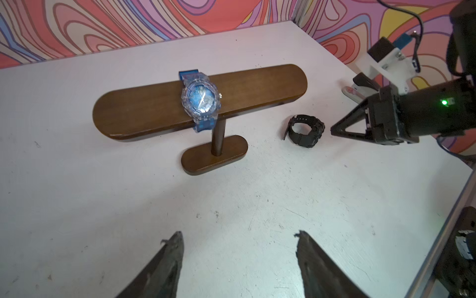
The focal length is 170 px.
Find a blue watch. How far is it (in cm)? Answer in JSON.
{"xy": [200, 95], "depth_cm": 16.4}
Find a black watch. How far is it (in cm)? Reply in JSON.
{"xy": [308, 140], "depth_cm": 33.9}
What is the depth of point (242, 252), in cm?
24.8
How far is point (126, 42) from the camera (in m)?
0.46
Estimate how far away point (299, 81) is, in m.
0.23
